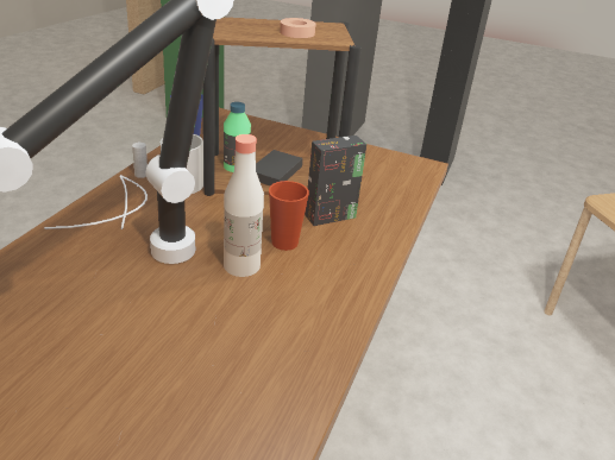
How much distance separates the camera from the box seen at (334, 180)? [centimetres] Roughly is fine.
Answer: 102cm
I want to know how far the box seen at (334, 180) is from the cup seen at (287, 213). [centimetres] Roughly is fine.
Answer: 13cm
Depth of the cup seen at (287, 213) from the viewer? [centimetres] Roughly is fine.
Answer: 94cm
camera distance: point (270, 134) less than point (334, 189)? (Y/N)
Answer: N
So how far away from us is point (294, 206) in this picture? [centimetres] Roughly is fine.
Answer: 93cm
From the camera, how far is point (487, 418)? [centimetres] Roughly is fine.
Answer: 165cm
